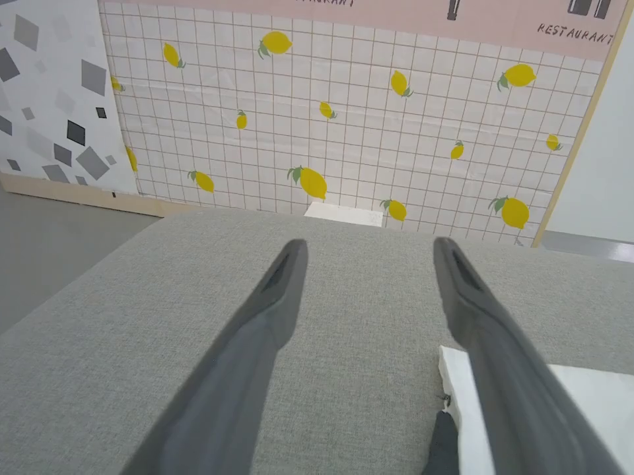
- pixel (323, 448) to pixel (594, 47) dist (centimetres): 96
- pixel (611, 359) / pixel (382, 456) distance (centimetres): 22
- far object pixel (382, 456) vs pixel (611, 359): pixel (611, 359)
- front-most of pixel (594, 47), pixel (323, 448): pixel (323, 448)
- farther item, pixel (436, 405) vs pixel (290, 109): pixel (290, 109)
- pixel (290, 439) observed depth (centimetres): 21
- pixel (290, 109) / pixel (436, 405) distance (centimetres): 82
